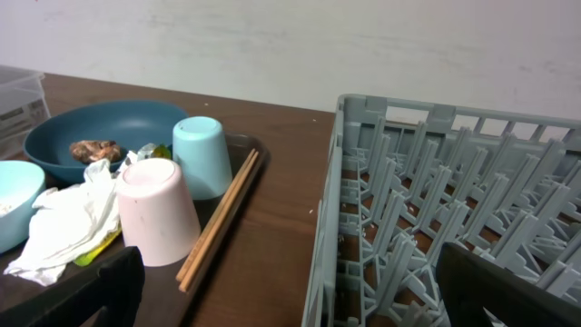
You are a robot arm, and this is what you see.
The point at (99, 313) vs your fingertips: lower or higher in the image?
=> lower
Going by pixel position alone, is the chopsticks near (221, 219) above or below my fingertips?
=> above
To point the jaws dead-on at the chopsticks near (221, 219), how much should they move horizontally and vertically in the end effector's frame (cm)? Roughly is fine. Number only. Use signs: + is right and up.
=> (-7, -12)
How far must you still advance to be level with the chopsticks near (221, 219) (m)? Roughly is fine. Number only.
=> 0.19
